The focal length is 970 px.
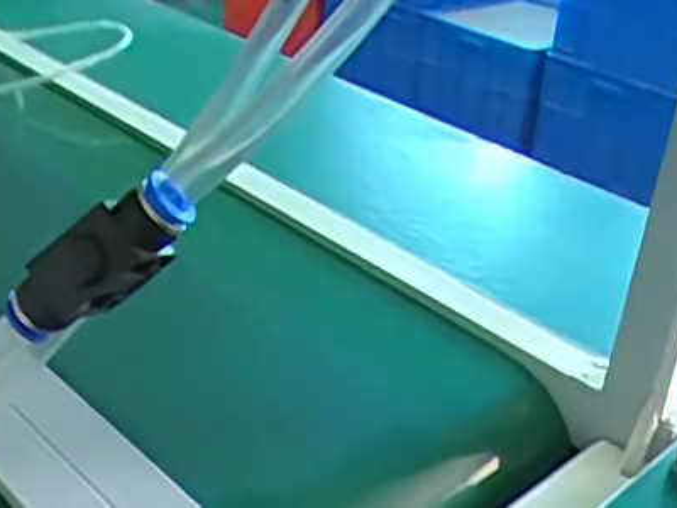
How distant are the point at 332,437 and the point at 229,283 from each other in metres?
0.18

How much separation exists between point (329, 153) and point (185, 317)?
0.25 meters

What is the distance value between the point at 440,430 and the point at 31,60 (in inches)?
29.40

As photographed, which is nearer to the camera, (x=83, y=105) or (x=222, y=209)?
(x=222, y=209)

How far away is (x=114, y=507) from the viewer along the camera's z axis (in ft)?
1.92

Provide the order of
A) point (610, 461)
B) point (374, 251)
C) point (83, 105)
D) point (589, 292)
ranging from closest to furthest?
1. point (610, 461)
2. point (374, 251)
3. point (589, 292)
4. point (83, 105)

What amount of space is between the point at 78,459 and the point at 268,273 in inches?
13.52

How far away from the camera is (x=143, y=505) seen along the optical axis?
587 mm

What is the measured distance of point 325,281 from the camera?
897mm

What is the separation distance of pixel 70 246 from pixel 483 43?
5.680ft

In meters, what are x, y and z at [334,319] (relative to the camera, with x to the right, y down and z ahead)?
(-0.004, 0.059, 0.884)

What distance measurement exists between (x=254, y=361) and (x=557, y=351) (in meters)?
0.32

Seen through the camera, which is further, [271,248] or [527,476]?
[271,248]

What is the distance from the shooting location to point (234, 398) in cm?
97.7

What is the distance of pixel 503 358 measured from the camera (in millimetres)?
779

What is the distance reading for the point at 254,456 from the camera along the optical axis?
38.18 inches

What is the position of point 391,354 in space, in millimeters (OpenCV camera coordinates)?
(46, 87, 834)

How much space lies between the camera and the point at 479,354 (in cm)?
79.4

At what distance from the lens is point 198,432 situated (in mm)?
1015

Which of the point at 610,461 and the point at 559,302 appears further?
the point at 559,302

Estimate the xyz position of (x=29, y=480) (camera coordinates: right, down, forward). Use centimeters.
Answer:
(-19.0, 13.9, 60.4)

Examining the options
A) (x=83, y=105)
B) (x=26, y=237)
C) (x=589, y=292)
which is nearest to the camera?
(x=589, y=292)

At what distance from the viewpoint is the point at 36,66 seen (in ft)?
3.99
